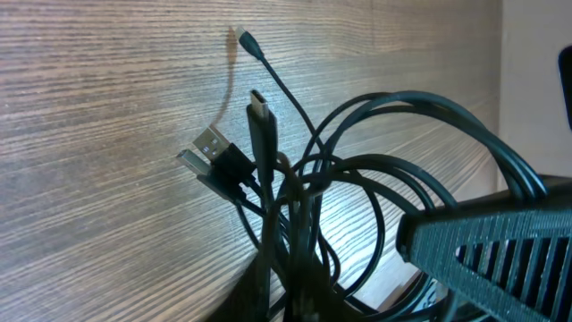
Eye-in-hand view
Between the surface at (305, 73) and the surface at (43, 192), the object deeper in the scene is the surface at (305, 73).
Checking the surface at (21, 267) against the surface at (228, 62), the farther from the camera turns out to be the surface at (228, 62).
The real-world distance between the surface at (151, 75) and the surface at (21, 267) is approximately 12.5 cm.
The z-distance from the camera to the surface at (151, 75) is 17.9 cm.
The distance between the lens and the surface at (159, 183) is 18.9 cm.
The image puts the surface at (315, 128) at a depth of 27.4 cm.
